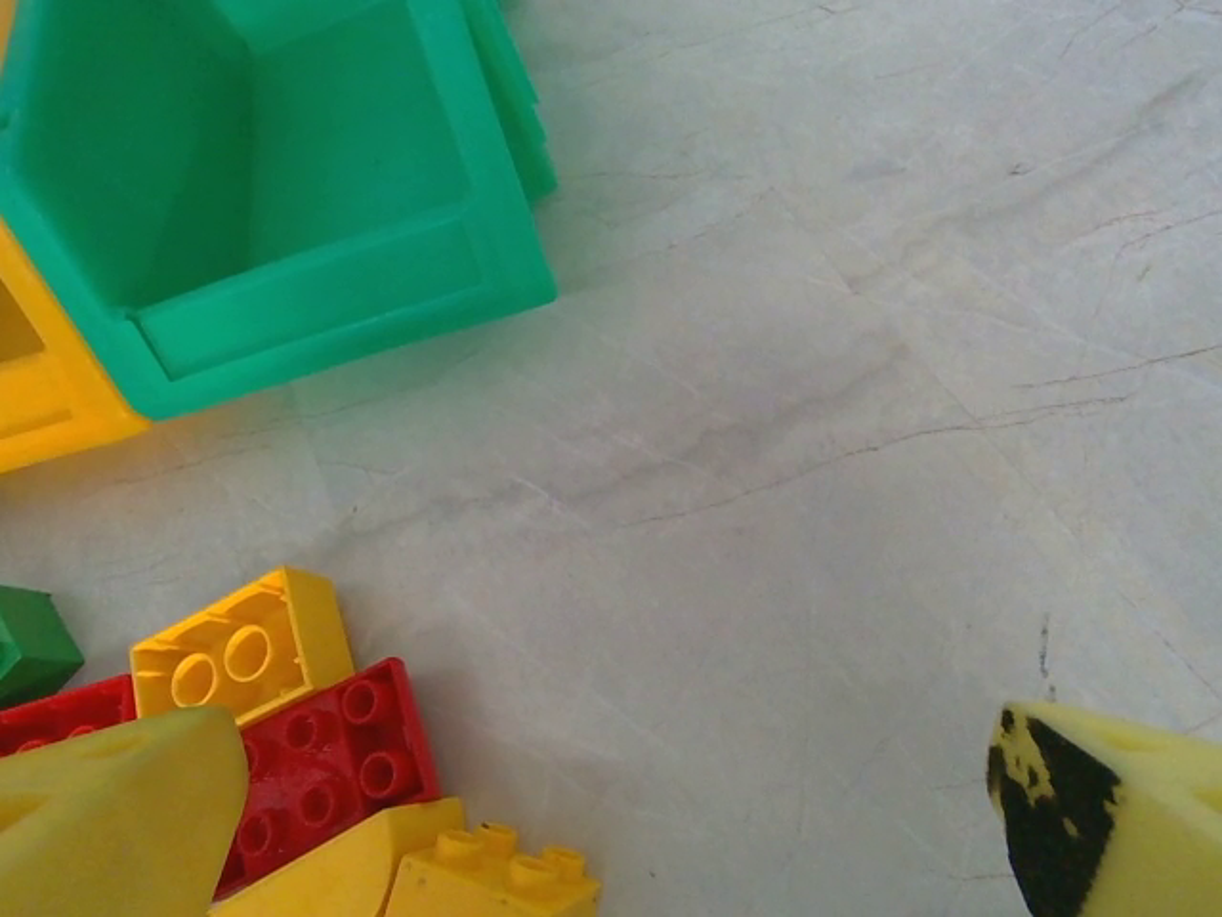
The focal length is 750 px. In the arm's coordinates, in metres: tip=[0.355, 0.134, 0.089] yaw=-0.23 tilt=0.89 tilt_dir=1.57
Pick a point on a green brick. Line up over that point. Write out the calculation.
Green brick: at (41, 658)
Where the gripper would land: (712, 755)
Error right in the image ~ -0.185 m
Error up in the image ~ 0.028 m
Image right, in the arm's axes = (cos(yaw), sin(yaw)) = (cos(-0.23), sin(-0.23)) = (0.974, -0.228)
Image up, in the arm's axes = (-sin(yaw), cos(yaw)) = (0.228, 0.974)
Move = error right * image right + error up * image up = -0.185 * (0.974, -0.228) + 0.028 * (0.228, 0.974) = (-0.174, 0.069) m
Goal = tip + move = (0.355, 0.134) + (-0.174, 0.069) = (0.181, 0.203) m
Distance to move = sqrt((-0.174)**2 + 0.069**2) = 0.187 m
Lined up already (within 0.02 m)? 0.187 >= 0.02, so no
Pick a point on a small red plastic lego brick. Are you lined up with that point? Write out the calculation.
Small red plastic lego brick: at (346, 755)
Where the gripper would land: (712, 755)
Error right in the image ~ -0.077 m
Error up in the image ~ 0.000 m
Image right, in the arm's axes = (cos(yaw), sin(yaw)) = (cos(-0.23), sin(-0.23)) = (0.974, -0.228)
Image up, in the arm's axes = (-sin(yaw), cos(yaw)) = (0.228, 0.974)
Move = error right * image right + error up * image up = -0.077 * (0.974, -0.228) + 0.000 * (0.228, 0.974) = (-0.075, 0.018) m
Goal = tip + move = (0.355, 0.134) + (-0.075, 0.018) = (0.280, 0.152) m
Distance to move = sqrt((-0.075)**2 + 0.018**2) = 0.077 m
Lined up (within 0.02 m)? 0.077 >= 0.02, so no
